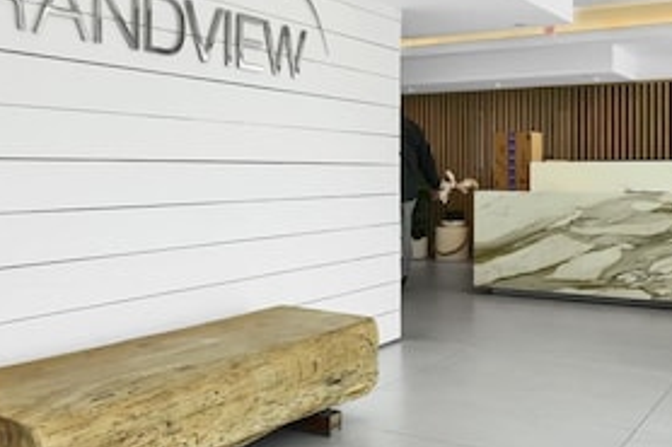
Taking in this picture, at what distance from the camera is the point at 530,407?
4725 millimetres

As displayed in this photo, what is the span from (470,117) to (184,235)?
11.2 meters

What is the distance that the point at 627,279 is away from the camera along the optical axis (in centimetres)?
804

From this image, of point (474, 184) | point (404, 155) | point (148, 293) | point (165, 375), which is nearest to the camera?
point (165, 375)

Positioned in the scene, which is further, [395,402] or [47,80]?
[395,402]

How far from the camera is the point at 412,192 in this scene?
8.70 meters

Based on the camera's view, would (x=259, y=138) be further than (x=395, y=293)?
No

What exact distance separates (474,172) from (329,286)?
9.55 meters

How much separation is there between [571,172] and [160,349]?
25.9 feet

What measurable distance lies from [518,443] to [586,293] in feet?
14.4

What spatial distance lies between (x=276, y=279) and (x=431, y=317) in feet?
8.72

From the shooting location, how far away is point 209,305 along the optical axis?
4.61m

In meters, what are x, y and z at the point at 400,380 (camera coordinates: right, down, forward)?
(0.37, 0.91, 5.34)

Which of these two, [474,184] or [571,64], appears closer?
[571,64]

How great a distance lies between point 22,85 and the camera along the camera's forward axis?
348cm

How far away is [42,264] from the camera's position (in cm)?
360

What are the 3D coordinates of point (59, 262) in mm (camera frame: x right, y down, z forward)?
(-1155, 159, 3681)

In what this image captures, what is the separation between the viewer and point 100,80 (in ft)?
12.7

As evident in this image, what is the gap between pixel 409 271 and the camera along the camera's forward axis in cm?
1126

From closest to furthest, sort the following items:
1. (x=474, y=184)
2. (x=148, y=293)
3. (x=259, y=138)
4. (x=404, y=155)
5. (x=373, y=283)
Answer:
(x=148, y=293)
(x=259, y=138)
(x=373, y=283)
(x=404, y=155)
(x=474, y=184)

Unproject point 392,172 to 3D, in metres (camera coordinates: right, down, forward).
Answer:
(0.41, -0.38, 6.60)

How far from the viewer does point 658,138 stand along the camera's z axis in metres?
14.3

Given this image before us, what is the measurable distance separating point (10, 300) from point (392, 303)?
3494 mm
